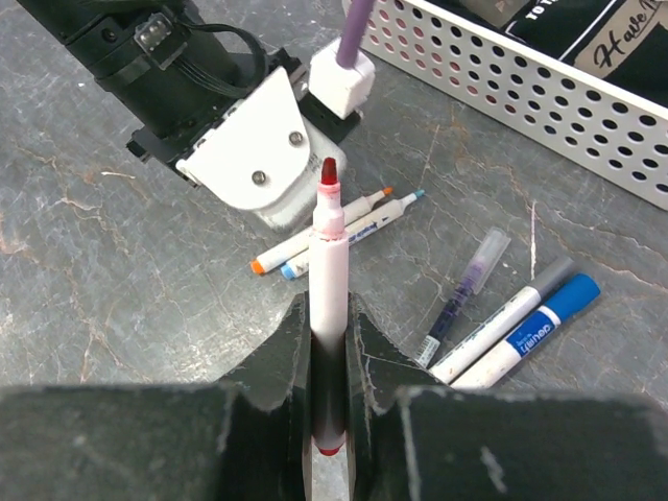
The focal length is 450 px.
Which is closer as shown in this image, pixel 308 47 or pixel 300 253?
pixel 300 253

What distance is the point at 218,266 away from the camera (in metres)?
0.33

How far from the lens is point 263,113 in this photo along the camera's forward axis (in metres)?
0.16

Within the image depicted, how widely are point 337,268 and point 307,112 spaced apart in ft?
0.30

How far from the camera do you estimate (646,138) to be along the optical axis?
0.24 meters

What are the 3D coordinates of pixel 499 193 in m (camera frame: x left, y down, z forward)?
(-0.113, -0.039, 0.307)

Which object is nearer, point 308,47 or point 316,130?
point 316,130

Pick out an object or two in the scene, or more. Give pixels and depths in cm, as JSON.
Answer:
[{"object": "translucent purple pen", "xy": [464, 283], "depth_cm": 28.6}, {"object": "white pen", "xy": [329, 262], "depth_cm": 9.9}, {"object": "thin pale stick", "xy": [533, 223], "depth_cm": 29.5}, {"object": "blue-capped marker", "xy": [543, 329], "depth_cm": 26.0}, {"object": "grey-capped marker", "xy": [506, 318], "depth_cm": 26.7}]

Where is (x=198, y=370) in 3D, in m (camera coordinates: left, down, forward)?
(0.091, 0.081, 0.304)

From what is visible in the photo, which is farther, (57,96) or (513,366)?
(57,96)

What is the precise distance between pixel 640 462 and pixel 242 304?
0.30 m

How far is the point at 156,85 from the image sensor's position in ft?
0.66

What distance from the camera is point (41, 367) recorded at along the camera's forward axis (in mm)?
328

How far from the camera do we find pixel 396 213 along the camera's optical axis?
1.013 feet

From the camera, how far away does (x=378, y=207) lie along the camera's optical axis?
0.32 m

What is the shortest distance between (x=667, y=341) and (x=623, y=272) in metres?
0.04

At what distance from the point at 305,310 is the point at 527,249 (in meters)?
0.21

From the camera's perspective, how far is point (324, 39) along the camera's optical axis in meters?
0.39
